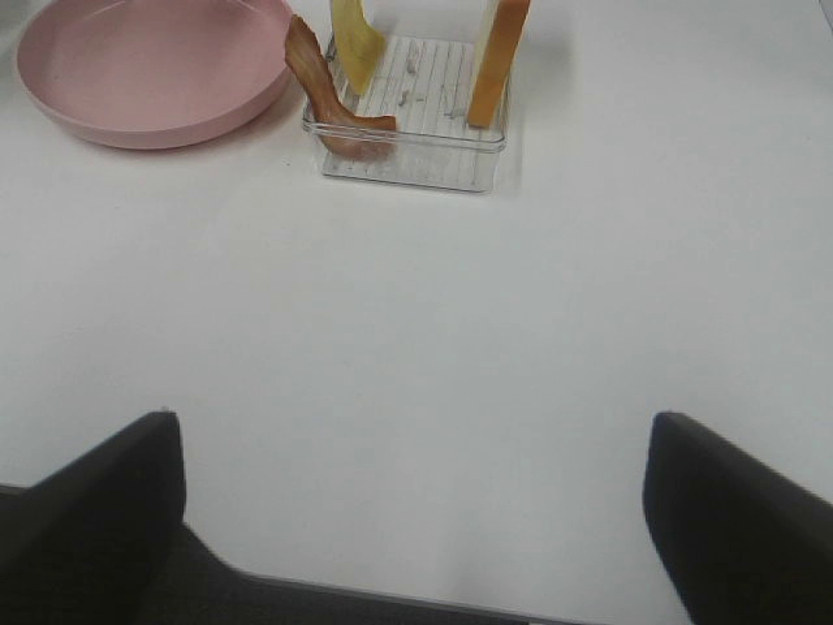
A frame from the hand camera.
Going left to right through the image, is the yellow cheese slice near 359,46 the first of the white bread slice near 501,29 and the yellow cheese slice near 359,46 you would count?
Yes.
If I put my fingers on the right side of the yellow cheese slice near 359,46, from the camera's view, are they between the yellow cheese slice near 359,46 and the white bread slice near 501,29?
Yes.
